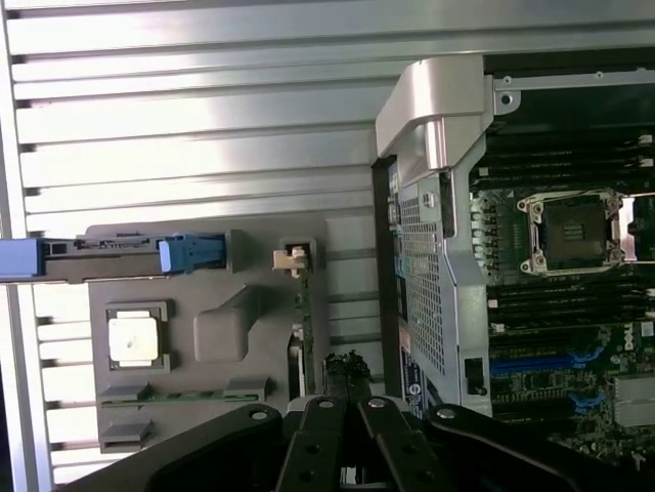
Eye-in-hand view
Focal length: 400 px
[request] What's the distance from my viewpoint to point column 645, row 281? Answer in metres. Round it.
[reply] 0.36 metres.
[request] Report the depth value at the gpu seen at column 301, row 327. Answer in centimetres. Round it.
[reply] 30 centimetres.
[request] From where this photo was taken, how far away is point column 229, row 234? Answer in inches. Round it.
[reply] 13 inches.
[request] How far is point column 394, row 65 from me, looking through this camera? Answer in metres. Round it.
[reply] 0.37 metres.
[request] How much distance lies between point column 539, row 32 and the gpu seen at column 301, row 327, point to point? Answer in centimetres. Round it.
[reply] 35 centimetres.
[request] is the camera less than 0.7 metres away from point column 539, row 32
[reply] Yes.
